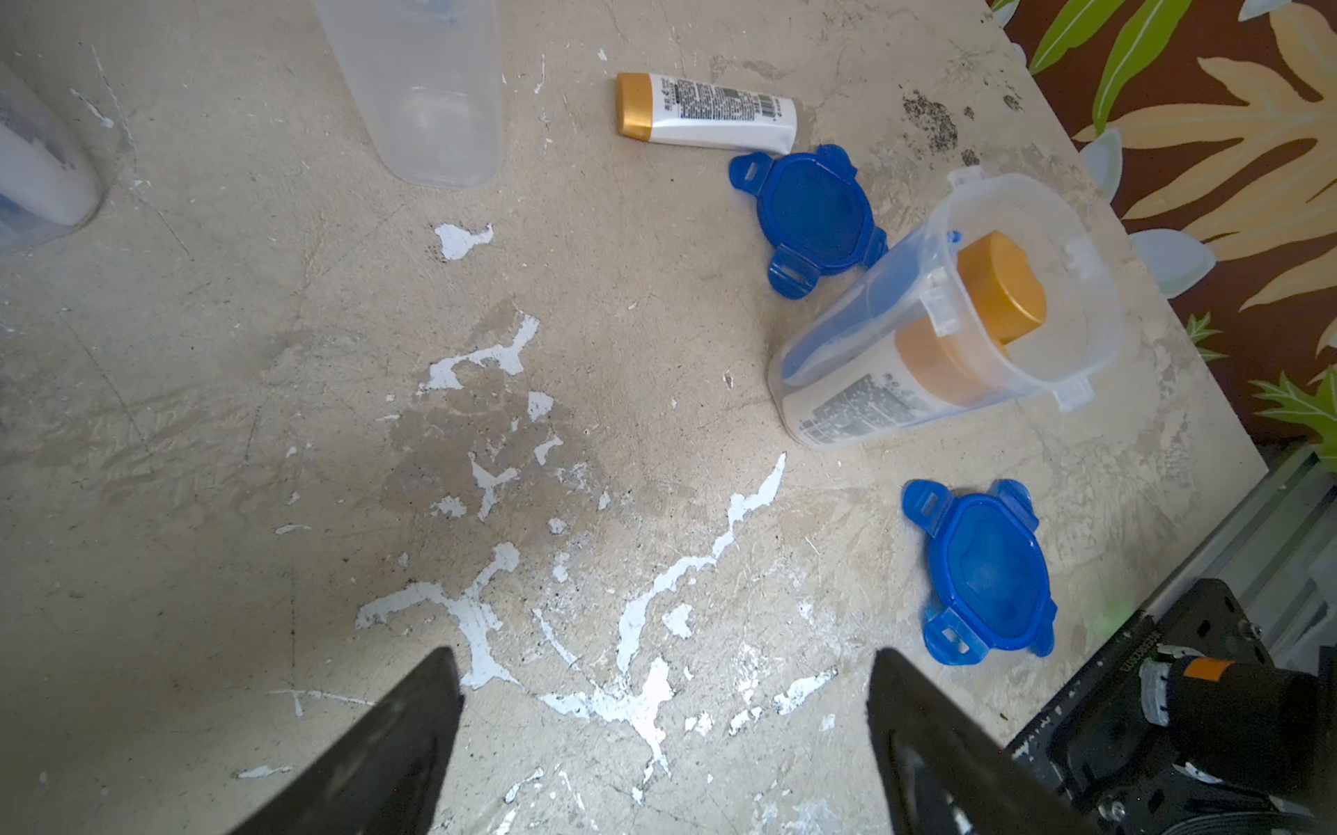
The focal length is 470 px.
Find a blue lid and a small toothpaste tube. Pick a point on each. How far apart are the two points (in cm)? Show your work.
Blue lid: pixel (815, 213), depth ≈ 32.3 cm
Small toothpaste tube: pixel (675, 111), depth ≈ 29.0 cm
Offset across the image ≈ 10.7 cm
Depth offset = 32.3 − 29.0 = 3.3 cm
Distance = √(offset across the image² + depth offset²) = √(10.7² + 3.3²) = 11.2 cm
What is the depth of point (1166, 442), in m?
0.37
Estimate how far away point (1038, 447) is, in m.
0.34
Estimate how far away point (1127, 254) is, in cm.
41.7
